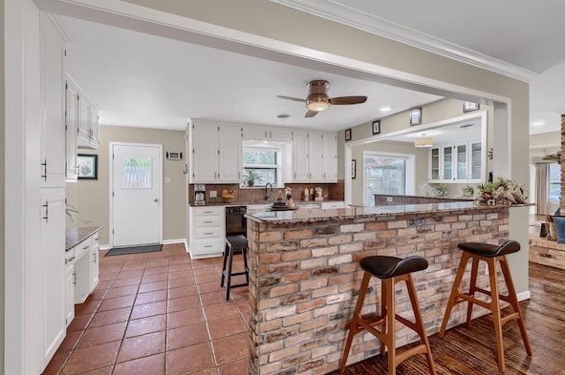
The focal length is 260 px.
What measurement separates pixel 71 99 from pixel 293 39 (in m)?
2.23

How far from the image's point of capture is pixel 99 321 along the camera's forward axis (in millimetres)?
2484

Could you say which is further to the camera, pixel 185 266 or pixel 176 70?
pixel 185 266

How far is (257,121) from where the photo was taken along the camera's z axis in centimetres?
497

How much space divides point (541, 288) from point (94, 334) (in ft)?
15.8

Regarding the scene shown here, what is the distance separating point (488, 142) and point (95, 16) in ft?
12.3

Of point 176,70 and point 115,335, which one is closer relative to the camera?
point 115,335

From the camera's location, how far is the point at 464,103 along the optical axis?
330 centimetres

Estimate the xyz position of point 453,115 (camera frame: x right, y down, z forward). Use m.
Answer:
(2.29, -0.96, 3.45)

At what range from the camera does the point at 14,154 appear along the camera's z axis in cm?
116

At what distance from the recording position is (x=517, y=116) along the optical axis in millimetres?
2811

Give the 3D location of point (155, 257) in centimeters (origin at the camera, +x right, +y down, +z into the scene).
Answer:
(-218, 120, 454)

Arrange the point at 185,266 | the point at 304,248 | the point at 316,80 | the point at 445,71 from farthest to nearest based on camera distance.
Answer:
the point at 185,266 → the point at 316,80 → the point at 445,71 → the point at 304,248

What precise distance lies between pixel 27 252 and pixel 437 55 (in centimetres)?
310

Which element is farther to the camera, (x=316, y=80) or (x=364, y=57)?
(x=316, y=80)

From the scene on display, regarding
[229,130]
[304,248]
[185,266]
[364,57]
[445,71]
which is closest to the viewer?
[304,248]

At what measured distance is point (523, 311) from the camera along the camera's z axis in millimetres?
2561

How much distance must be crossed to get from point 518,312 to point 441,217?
2.82 ft

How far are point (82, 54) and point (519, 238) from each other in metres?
4.72

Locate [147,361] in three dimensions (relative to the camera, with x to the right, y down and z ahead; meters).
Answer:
(-0.98, 1.27, 1.93)

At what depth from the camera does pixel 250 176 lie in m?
5.56

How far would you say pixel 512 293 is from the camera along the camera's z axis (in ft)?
6.57

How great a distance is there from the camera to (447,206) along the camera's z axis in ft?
7.48
